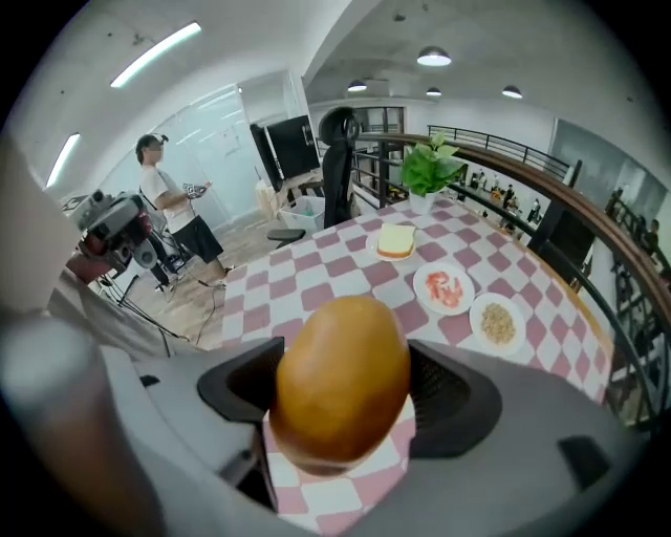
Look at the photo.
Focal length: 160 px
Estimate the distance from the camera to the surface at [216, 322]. 126.4 cm.
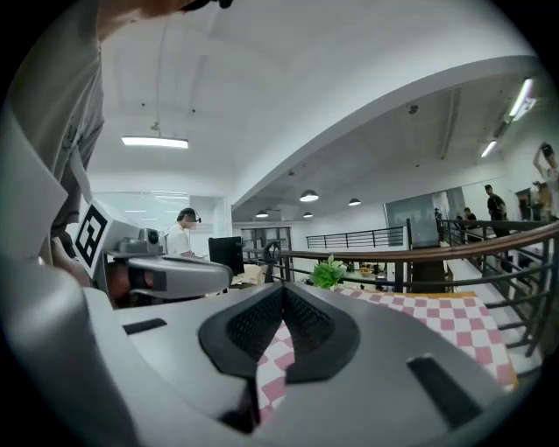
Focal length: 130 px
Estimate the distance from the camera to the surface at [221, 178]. 342.5 cm.
